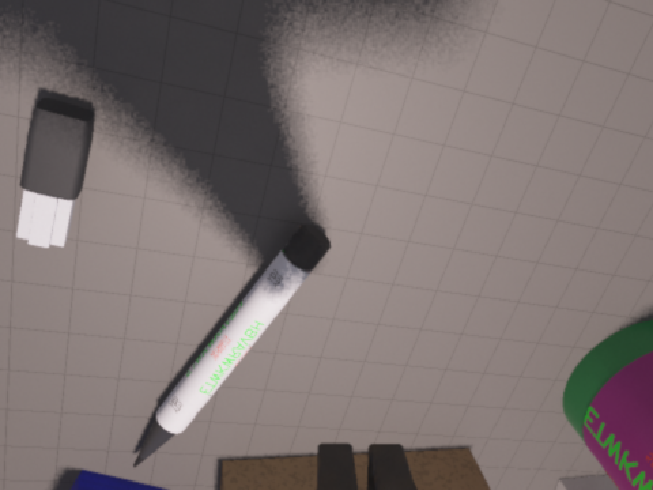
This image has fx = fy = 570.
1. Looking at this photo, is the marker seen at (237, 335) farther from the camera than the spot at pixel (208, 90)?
yes
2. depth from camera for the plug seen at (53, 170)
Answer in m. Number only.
0.142
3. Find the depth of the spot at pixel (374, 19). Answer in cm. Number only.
15.1
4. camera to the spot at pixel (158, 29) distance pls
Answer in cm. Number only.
14.2
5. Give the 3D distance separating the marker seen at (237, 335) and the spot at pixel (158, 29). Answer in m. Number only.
0.090
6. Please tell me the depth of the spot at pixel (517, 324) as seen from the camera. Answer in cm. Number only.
21.2
